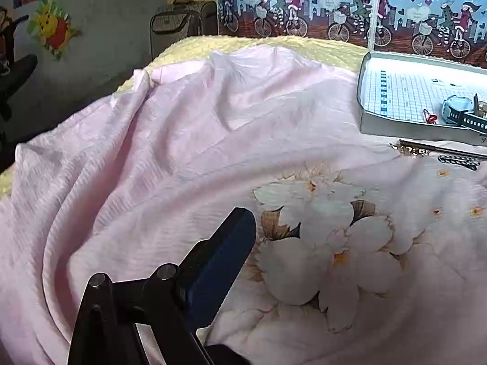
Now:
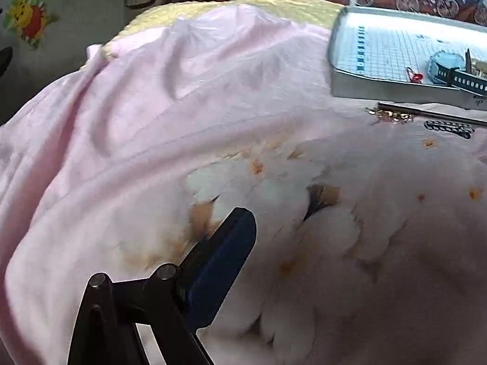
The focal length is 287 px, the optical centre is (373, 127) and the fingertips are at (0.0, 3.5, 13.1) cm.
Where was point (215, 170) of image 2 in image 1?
[277, 187]
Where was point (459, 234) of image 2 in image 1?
[467, 240]
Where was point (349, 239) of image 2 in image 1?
[384, 239]
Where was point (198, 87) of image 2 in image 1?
[249, 122]
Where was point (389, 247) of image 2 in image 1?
[413, 245]
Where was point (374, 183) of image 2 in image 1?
[400, 201]
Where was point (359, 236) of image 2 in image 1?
[391, 237]
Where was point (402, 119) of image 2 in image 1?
[419, 154]
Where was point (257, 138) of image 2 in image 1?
[305, 165]
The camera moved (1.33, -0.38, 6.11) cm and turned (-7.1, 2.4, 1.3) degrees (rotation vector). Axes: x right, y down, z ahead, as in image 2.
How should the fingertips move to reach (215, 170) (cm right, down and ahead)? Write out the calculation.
In image 1: (277, 187)
Lens distortion: too large to triangulate
Depth by eye ≈ 15.5 cm
Right of the camera ≈ -9.6 cm
Down from the camera ≈ 2.6 cm
Offset = (right, down, depth) - fingertips = (-9.6, 2.6, 15.5) - (0.0, 3.5, 13.1) = (-9.6, -0.9, 2.4) cm
Would the fingertips close on that exact spot? no
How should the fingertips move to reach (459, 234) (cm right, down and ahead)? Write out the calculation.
In image 1: (467, 240)
Lens distortion: too large to triangulate
Depth by eye ≈ 16.7 cm
Right of the camera ≈ 5.4 cm
Down from the camera ≈ 6.7 cm
Offset = (right, down, depth) - fingertips = (5.4, 6.7, 16.7) - (0.0, 3.5, 13.1) = (5.4, 3.2, 3.6) cm
Would the fingertips close on that exact spot? no
